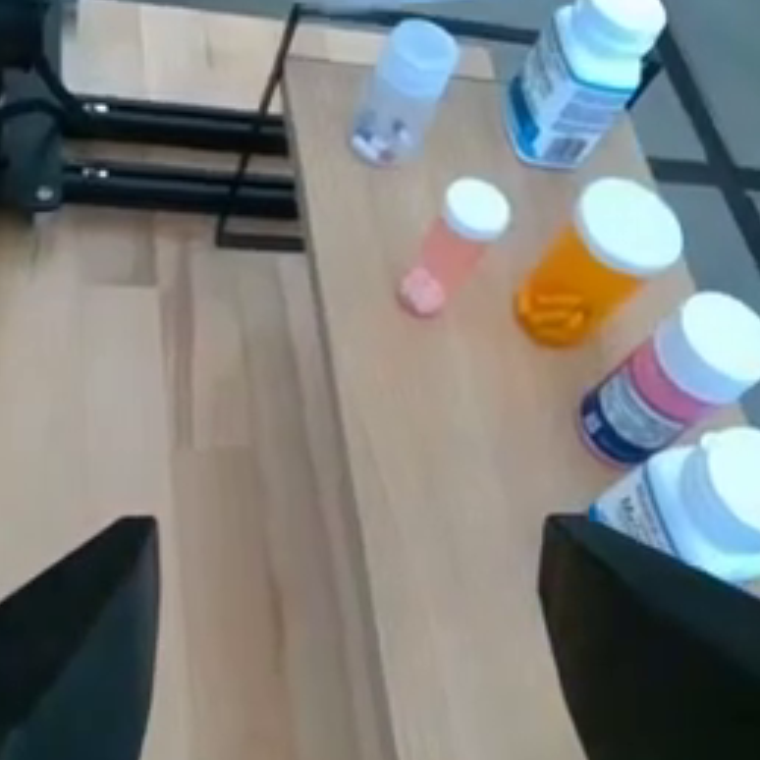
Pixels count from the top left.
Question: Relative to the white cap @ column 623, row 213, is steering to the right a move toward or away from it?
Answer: toward

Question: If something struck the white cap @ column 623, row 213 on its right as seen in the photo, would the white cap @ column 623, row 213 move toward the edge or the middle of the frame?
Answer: the middle

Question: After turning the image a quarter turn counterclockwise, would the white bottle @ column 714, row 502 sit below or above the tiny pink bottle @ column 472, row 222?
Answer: above

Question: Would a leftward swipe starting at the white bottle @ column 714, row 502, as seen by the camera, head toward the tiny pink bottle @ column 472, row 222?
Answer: yes

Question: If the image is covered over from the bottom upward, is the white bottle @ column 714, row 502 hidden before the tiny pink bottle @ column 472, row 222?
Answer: yes

